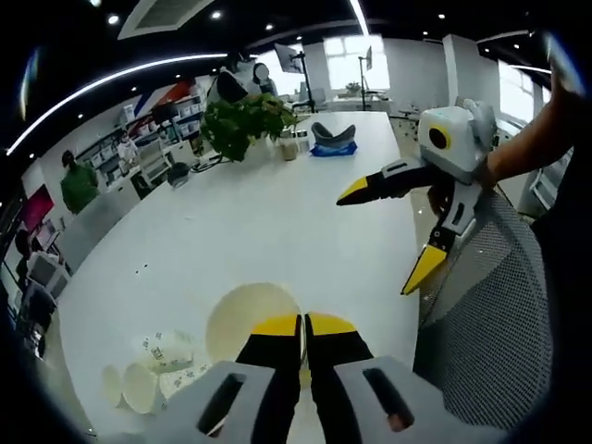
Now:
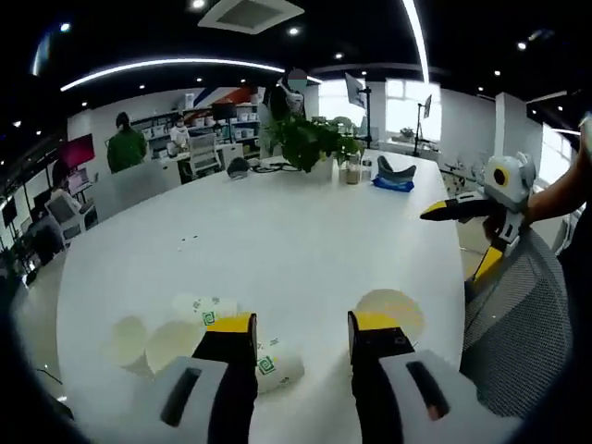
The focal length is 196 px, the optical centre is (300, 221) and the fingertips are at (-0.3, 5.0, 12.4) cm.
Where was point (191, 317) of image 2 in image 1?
[146, 355]
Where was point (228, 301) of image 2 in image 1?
[168, 333]
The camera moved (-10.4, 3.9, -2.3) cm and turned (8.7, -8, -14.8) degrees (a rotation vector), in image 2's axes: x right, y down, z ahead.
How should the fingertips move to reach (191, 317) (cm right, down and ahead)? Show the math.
In image 1: (146, 355)
Lens distortion: too large to triangulate
Depth ≈ 18.9 cm
Right of the camera ≈ -13.1 cm
Down from the camera ≈ 11.6 cm
Offset = (right, down, depth) − fingertips = (-13.1, 11.6, 18.9) − (-0.3, 5.0, 12.4) = (-12.8, 6.6, 6.5) cm
Is that point where the fingertips would close? no
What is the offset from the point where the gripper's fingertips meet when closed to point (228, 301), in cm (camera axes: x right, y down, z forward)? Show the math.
In image 1: (168, 333)
Lens distortion: too large to triangulate
Depth ≈ 22.3 cm
Right of the camera ≈ -9.2 cm
Down from the camera ≈ 10.1 cm
Offset = (right, down, depth) − fingertips = (-9.2, 10.1, 22.3) − (-0.3, 5.0, 12.4) = (-8.9, 5.1, 9.9) cm
Is that point where the fingertips would close? no
